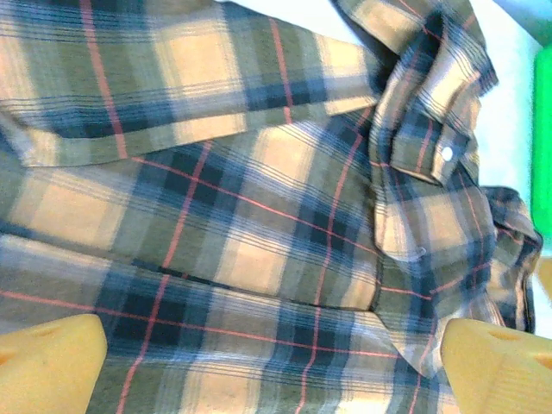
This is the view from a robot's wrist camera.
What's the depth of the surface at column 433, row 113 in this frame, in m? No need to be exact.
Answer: It's 0.34 metres away.
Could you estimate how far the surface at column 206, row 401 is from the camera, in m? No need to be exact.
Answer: It's about 0.24 metres away.
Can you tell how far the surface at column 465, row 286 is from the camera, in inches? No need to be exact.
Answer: Estimated at 15 inches.
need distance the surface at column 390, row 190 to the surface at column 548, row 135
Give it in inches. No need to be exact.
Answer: approx 15 inches
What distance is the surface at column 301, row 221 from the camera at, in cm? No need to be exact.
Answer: That's 29 centimetres.
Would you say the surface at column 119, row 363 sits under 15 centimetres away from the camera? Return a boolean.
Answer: False
